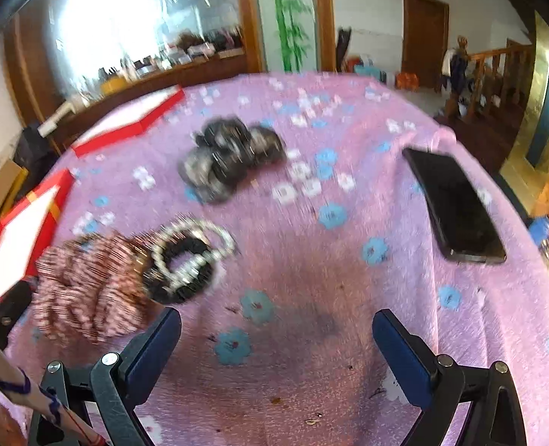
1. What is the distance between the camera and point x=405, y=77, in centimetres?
That's 285.9 cm.
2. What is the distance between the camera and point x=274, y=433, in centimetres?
That's 8.3 cm.
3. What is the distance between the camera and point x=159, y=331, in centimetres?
That's 8.0 cm.
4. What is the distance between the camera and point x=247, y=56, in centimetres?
That's 64.3 cm.
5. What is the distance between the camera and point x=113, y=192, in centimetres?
That's 25.5 cm.
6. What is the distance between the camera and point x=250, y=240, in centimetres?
That's 17.3 cm.
